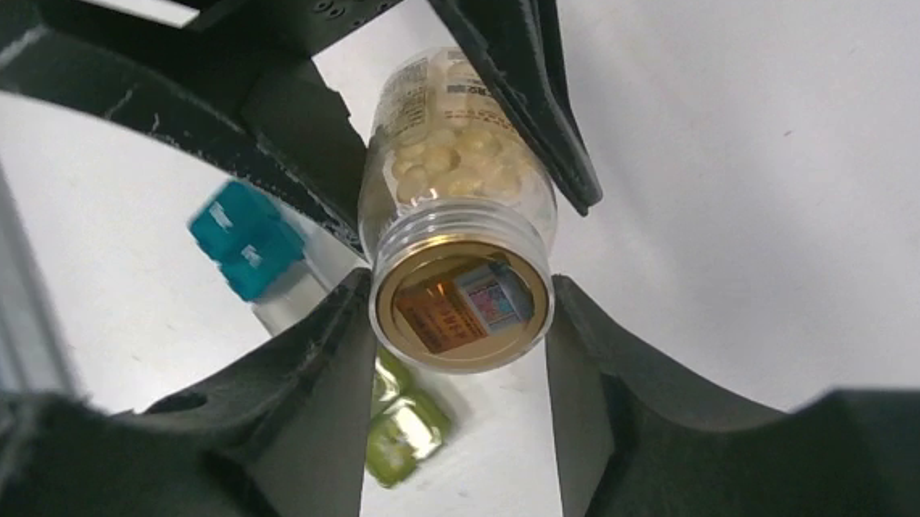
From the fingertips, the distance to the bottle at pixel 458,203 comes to 2.5 cm.
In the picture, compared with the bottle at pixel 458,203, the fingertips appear lower.
